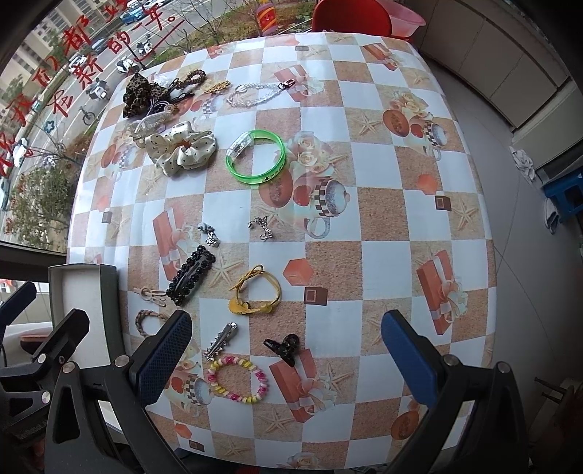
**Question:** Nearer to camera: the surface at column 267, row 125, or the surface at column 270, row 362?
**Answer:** The surface at column 270, row 362

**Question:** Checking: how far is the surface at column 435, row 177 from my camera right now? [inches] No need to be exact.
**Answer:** 10 inches

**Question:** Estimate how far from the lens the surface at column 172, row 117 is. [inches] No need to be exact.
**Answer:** 12 inches

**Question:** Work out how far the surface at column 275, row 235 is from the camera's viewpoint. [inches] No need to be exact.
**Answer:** 10 inches

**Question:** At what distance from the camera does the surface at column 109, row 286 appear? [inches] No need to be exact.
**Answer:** 10 inches

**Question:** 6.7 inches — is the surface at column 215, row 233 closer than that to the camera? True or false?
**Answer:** False

